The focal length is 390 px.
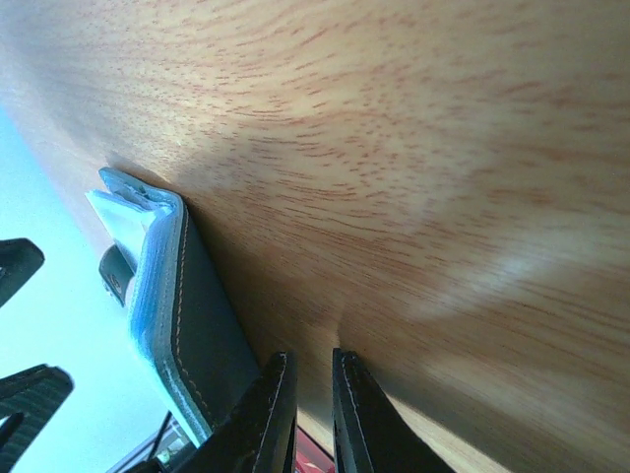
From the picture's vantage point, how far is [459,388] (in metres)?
0.068

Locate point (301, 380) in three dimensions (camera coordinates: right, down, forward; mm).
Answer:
(-4, 51, 135)

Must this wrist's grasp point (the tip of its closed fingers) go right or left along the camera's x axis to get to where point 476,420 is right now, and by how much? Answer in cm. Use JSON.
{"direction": "right", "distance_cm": 2.9}

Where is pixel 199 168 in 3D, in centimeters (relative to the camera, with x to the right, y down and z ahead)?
(-3.0, -1.7, 10.4)

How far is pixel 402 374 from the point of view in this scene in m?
0.080

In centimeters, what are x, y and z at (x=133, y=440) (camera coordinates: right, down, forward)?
(-37.6, 43.6, 80.6)

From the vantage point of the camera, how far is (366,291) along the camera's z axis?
7.4 cm

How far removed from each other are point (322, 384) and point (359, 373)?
4.7 centimetres

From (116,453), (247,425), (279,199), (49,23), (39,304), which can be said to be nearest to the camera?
(247,425)

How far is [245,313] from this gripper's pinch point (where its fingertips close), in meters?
0.053

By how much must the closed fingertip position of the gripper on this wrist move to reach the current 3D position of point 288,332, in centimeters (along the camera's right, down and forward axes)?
(-0.8, -0.4, 2.3)

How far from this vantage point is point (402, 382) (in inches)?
3.24

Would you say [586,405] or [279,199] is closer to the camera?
[586,405]

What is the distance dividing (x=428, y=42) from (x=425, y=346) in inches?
1.96

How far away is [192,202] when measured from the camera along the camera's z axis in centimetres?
12.2

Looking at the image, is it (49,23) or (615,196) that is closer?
(615,196)

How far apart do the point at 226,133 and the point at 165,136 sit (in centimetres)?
3.7

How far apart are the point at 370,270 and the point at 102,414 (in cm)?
86.0

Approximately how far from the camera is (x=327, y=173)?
0.064 m

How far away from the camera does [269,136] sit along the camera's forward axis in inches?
2.80

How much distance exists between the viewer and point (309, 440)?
0.554ft

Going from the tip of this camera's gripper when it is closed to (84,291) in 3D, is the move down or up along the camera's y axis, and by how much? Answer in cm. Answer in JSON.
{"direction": "down", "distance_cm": 6.2}

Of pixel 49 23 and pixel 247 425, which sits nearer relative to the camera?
pixel 247 425

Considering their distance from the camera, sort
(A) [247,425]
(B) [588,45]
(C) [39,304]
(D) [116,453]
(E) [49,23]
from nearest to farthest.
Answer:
(B) [588,45] < (A) [247,425] < (E) [49,23] < (C) [39,304] < (D) [116,453]

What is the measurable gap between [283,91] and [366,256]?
3.1 centimetres

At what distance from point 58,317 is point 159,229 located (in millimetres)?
649

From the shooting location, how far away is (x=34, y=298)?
0.597m
